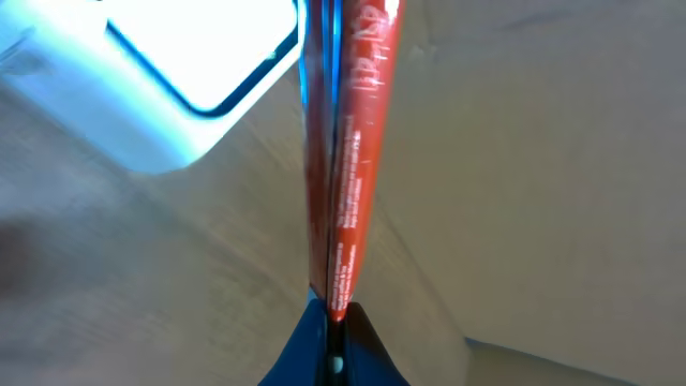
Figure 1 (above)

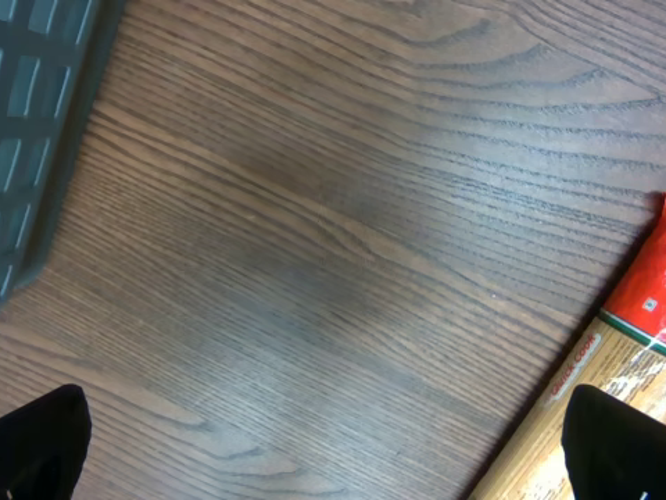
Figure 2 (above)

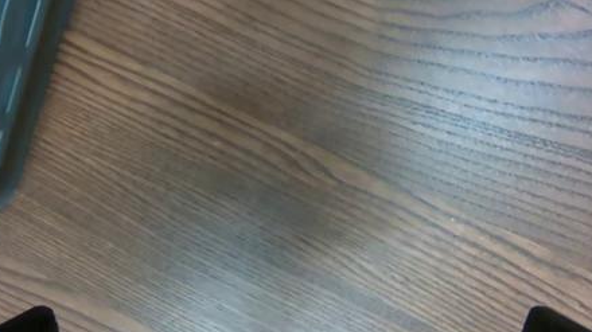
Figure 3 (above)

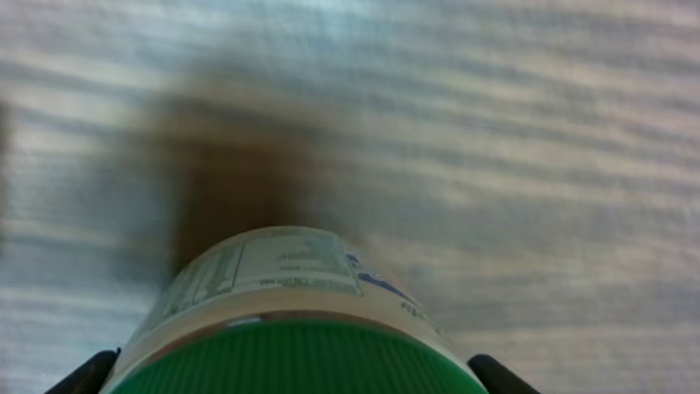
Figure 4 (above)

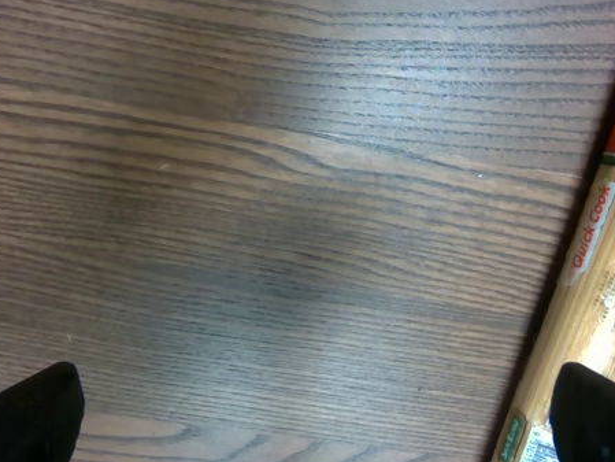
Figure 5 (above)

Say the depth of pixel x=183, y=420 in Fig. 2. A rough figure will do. 30 centimetres.
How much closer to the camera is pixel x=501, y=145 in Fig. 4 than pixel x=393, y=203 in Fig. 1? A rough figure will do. 32 centimetres.
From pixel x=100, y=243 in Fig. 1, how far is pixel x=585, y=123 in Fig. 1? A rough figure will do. 33 centimetres.
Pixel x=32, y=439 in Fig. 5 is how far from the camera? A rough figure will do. 8 centimetres.
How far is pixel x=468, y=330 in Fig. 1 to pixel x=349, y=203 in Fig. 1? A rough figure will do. 73 centimetres.
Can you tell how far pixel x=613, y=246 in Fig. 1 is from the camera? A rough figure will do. 35 centimetres.
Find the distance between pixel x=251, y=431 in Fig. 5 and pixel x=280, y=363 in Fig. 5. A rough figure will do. 4 centimetres.
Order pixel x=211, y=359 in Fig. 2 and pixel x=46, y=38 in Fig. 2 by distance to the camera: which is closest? Pixel x=46, y=38 in Fig. 2.
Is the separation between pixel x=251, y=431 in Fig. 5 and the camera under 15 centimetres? No.
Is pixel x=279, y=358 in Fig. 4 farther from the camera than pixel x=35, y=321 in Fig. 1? No.
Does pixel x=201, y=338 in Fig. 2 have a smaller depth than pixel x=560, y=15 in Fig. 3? No.
